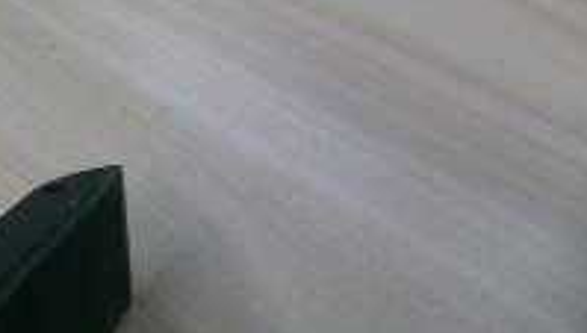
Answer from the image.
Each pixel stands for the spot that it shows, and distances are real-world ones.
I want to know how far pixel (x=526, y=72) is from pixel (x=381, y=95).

29mm

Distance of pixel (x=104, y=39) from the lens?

133mm

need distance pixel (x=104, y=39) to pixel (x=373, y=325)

79mm

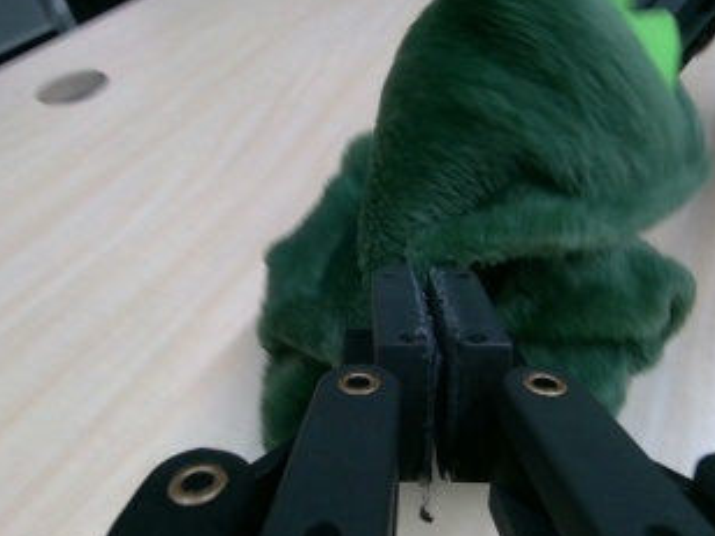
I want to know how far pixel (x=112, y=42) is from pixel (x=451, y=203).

417mm

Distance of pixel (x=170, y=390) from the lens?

196mm

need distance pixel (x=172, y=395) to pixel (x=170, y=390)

2mm

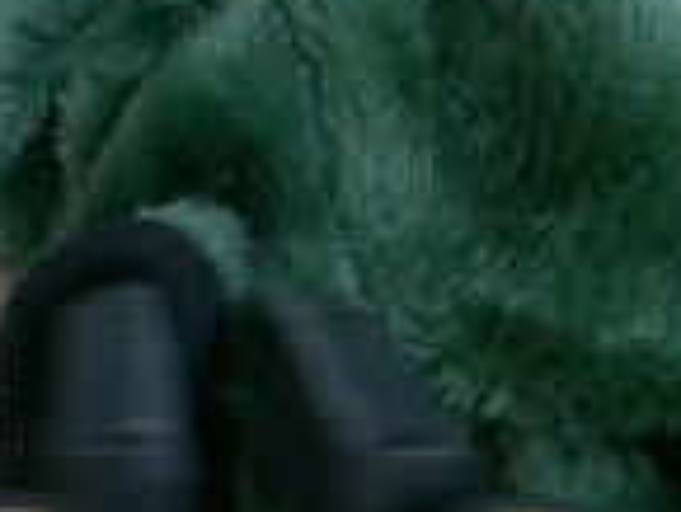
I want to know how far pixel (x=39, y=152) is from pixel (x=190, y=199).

28mm

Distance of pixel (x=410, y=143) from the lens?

115mm

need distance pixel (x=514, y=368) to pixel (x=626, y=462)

15mm

